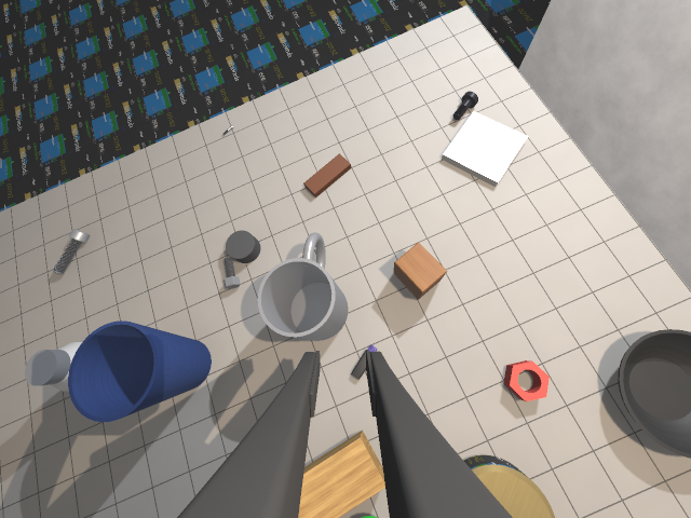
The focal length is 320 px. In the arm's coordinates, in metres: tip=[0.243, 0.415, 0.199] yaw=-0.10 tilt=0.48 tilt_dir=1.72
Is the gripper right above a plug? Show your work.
Plug: pixel (361, 364)
Where the gripper would land: (365, 355)
Error right in the picture: about -0.005 m
Error up in the picture: about -0.009 m
Picture right, in the arm's axes = (cos(yaw), sin(yaw)) = (cos(-0.10), sin(-0.10)) = (0.995, -0.100)
Picture up, in the arm's axes = (-sin(yaw), cos(yaw)) = (0.100, 0.995)
Move = error right * picture right + error up * picture up = -0.005 * (0.995, -0.100) + (-0.009) * (0.100, 0.995) = (-0.006, -0.008) m
Target = tip + move = (0.243, 0.415) + (-0.006, -0.008) = (0.237, 0.407) m
Length of the move = sqrt((-0.006)^2 + (-0.008)^2) = 0.010 m
Lined up (within 0.02 m)? 0.010 < 0.02, so yes
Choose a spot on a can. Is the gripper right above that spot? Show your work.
Can: pixel (511, 487)
Where the gripper would land: (365, 355)
Error right in the picture: about 0.118 m
Error up in the picture: about -0.104 m
Picture right, in the arm's axes = (cos(yaw), sin(yaw)) = (cos(-0.10), sin(-0.10)) = (0.995, -0.100)
Picture up, in the arm's axes = (-sin(yaw), cos(yaw)) = (0.100, 0.995)
Move = error right * picture right + error up * picture up = 0.118 * (0.995, -0.100) + (-0.104) * (0.100, 0.995) = (0.107, -0.115) m
Target = tip + move = (0.243, 0.415) + (0.107, -0.115) = (0.350, 0.300) m
Length of the move = sqrt(0.107^2 + (-0.115)^2) = 0.157 m
Lined up (within 0.02 m)? 0.157 >= 0.02, so no
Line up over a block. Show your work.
Block: pixel (418, 270)
Where the gripper would land: (365, 355)
Error right in the picture: about 0.055 m
Error up in the picture: about 0.078 m
Picture right, in the arm's axes = (cos(yaw), sin(yaw)) = (cos(-0.10), sin(-0.10)) = (0.995, -0.100)
Picture up, in the arm's axes = (-sin(yaw), cos(yaw)) = (0.100, 0.995)
Move = error right * picture right + error up * picture up = 0.055 * (0.995, -0.100) + 0.078 * (0.100, 0.995) = (0.063, 0.072) m
Target = tip + move = (0.243, 0.415) + (0.063, 0.072) = (0.306, 0.487) m
Length of the move = sqrt(0.063^2 + 0.072^2) = 0.096 m
Already lined up (within 0.02 m)? 0.096 >= 0.02, so no
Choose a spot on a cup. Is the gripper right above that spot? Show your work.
Cup: pixel (127, 369)
Where the gripper would land: (365, 355)
Error right in the picture: about -0.226 m
Error up in the picture: about -0.011 m
Picture right, in the arm's axes = (cos(yaw), sin(yaw)) = (cos(-0.10), sin(-0.10)) = (0.995, -0.100)
Picture up, in the arm's axes = (-sin(yaw), cos(yaw)) = (0.100, 0.995)
Move = error right * picture right + error up * picture up = -0.226 * (0.995, -0.100) + (-0.011) * (0.100, 0.995) = (-0.226, 0.012) m
Target = tip + move = (0.243, 0.415) + (-0.226, 0.012) = (0.017, 0.427) m
Length of the move = sqrt((-0.226)^2 + 0.012^2) = 0.226 m
Lined up (within 0.02 m)? 0.226 >= 0.02, so no
